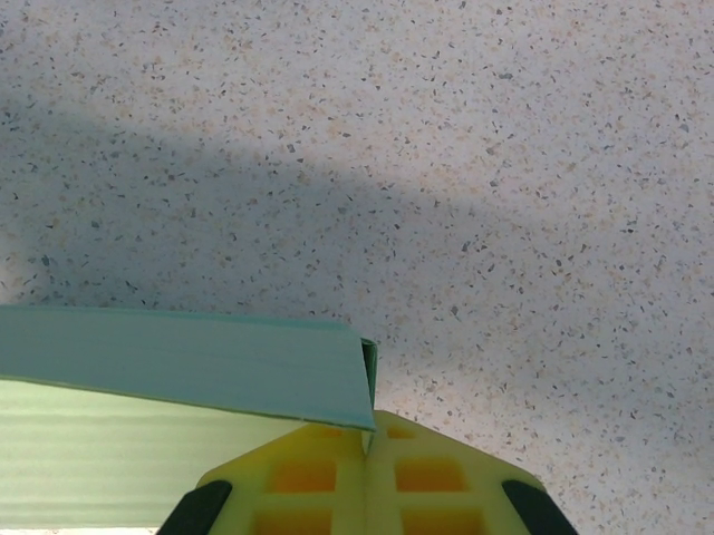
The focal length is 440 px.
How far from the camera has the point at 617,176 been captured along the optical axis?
0.227 meters

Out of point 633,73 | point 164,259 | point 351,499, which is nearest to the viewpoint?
point 351,499

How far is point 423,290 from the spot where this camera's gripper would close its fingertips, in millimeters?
122

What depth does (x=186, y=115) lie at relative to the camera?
0.213 m

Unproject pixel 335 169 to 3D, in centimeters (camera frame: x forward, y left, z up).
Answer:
(21.5, 1.2, 5.0)

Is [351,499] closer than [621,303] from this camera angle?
Yes

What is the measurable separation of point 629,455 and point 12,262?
0.299m

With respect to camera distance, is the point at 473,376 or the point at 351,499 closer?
the point at 351,499

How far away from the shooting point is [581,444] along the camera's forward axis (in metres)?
0.203

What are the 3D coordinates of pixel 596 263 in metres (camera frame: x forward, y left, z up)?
(0.218, -0.119, 0.004)

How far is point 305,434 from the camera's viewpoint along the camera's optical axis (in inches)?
3.13

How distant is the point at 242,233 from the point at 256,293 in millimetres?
29

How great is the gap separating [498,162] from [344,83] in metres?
0.089

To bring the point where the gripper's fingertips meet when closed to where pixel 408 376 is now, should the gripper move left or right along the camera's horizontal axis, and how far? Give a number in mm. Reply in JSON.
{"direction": "right", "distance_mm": 22}

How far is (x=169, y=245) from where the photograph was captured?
0.665 feet

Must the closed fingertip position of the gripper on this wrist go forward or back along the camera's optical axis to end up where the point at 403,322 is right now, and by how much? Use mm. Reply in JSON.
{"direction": "forward", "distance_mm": 113}

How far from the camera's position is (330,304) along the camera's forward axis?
0.204m

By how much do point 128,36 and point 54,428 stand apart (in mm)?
187

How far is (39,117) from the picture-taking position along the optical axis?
0.207 meters

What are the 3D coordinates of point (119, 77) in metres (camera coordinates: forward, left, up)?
(0.214, 0.118, 0.096)

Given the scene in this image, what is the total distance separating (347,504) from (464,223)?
0.175 m

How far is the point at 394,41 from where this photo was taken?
0.229 meters

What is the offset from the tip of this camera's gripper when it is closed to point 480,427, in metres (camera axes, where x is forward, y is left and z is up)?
(0.108, -0.055, -0.037)

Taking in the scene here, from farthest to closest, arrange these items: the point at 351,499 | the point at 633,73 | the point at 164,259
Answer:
the point at 633,73 → the point at 164,259 → the point at 351,499

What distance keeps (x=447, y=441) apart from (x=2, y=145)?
0.241 meters

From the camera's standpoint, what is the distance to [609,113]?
232mm
